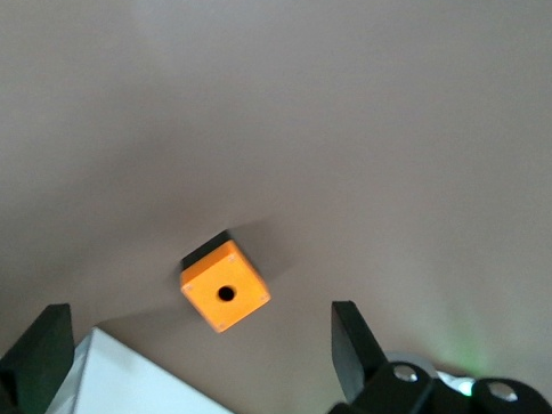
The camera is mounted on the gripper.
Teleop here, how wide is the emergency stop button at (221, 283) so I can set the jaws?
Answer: 0.079 metres
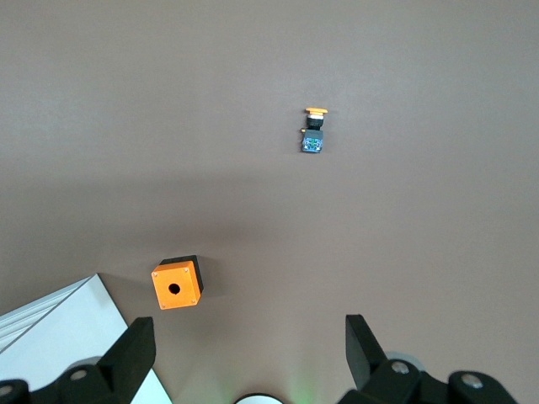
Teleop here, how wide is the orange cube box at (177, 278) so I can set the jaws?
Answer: 0.085 metres
